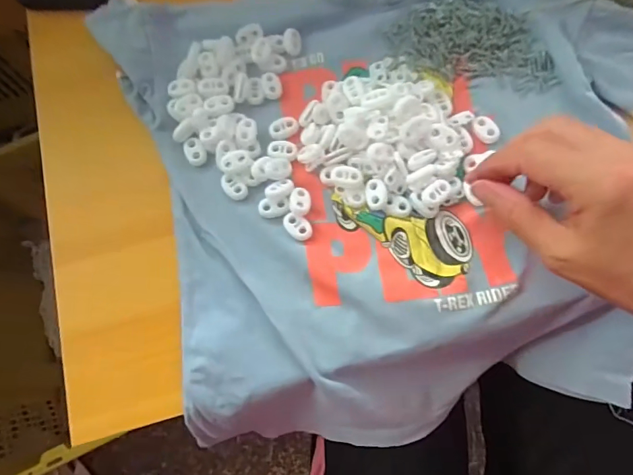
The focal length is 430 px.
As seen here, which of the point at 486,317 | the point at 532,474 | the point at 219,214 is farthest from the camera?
the point at 532,474

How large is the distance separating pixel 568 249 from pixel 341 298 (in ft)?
0.443

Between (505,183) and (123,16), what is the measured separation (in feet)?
1.014

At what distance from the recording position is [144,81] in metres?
0.324

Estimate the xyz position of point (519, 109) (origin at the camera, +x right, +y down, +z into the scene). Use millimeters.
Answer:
(154, -97, 323)

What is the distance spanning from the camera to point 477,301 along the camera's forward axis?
0.278m

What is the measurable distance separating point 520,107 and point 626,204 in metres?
0.140

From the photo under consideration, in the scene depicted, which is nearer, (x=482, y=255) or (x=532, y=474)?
(x=482, y=255)

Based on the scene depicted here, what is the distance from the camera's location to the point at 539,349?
32.8 cm

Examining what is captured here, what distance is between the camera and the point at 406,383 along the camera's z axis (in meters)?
0.293

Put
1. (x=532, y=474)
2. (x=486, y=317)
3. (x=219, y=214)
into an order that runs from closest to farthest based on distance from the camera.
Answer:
1. (x=486, y=317)
2. (x=219, y=214)
3. (x=532, y=474)

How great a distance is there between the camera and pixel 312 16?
341 mm

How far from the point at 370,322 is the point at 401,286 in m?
0.032

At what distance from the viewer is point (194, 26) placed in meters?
0.343

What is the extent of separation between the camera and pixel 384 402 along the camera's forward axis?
0.292m

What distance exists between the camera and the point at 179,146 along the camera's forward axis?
1.047ft

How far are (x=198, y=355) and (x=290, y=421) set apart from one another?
8.3 centimetres

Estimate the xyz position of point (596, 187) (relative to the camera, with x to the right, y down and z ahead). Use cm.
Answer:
(14.2, -2.5, 21.5)

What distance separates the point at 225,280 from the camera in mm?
290

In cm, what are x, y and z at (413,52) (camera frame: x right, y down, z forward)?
(7.7, -14.6, 33.5)

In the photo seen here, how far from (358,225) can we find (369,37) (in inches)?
6.17

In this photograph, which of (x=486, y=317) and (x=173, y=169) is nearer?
(x=486, y=317)

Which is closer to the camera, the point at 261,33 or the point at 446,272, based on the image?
the point at 446,272
